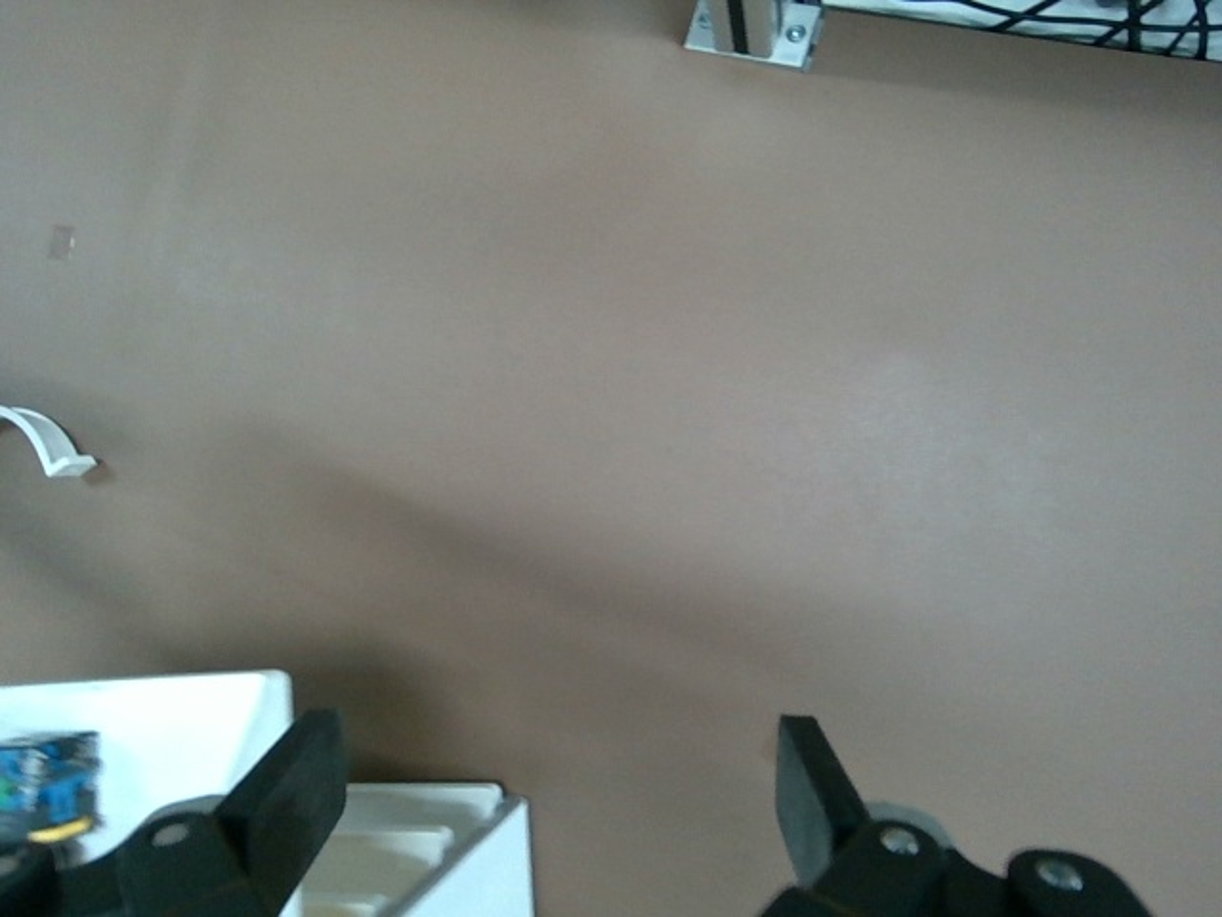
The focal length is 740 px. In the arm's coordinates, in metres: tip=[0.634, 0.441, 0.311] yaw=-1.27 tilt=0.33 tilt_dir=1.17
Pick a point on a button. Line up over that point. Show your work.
Button: at (46, 780)
Where the gripper would land: (719, 599)
Offset right in the image: about -0.247 m
Offset up in the image: about -0.054 m
Image right, in the arm's axes = (cos(yaw), sin(yaw)) = (cos(-1.27), sin(-1.27)) = (0.296, -0.955)
Image up, in the arm's axes = (-sin(yaw), cos(yaw)) = (0.955, 0.296)
Move = offset right * image right + offset up * image up = -0.247 * (0.296, -0.955) + (-0.054) * (0.955, 0.296) = (-0.125, 0.220) m
Target = tip + move = (0.634, 0.441) + (-0.125, 0.220) = (0.509, 0.661) m
Distance to move = sqrt((-0.125)^2 + 0.220^2) = 0.253 m
Lined up before moving (within 0.02 m)? 0.253 >= 0.02, so no
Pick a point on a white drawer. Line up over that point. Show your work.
White drawer: at (193, 719)
Where the gripper would land: (719, 599)
Offset right in the image: about -0.195 m
Offset up in the image: about -0.032 m
Image right, in the arm's axes = (cos(yaw), sin(yaw)) = (cos(-1.27), sin(-1.27)) = (0.296, -0.955)
Image up, in the arm's axes = (-sin(yaw), cos(yaw)) = (0.955, 0.296)
Move = offset right * image right + offset up * image up = -0.195 * (0.296, -0.955) + (-0.032) * (0.955, 0.296) = (-0.088, 0.177) m
Target = tip + move = (0.634, 0.441) + (-0.088, 0.177) = (0.546, 0.618) m
Distance to move = sqrt((-0.088)^2 + 0.177^2) = 0.198 m
Lined up before moving (within 0.02 m)? 0.198 >= 0.02, so no
